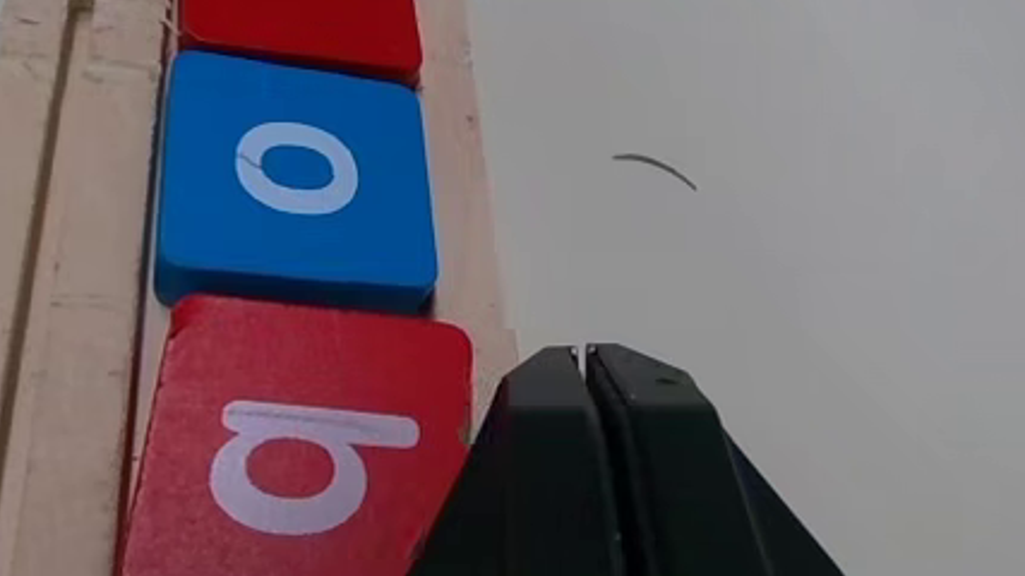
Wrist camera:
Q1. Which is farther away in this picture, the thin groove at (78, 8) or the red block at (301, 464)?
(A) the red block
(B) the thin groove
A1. B

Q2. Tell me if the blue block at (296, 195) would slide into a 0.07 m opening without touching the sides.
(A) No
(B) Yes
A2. B

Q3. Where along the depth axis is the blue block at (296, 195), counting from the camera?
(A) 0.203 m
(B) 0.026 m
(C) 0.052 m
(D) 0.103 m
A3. D

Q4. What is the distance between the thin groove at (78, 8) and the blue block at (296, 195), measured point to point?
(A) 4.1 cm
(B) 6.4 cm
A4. A

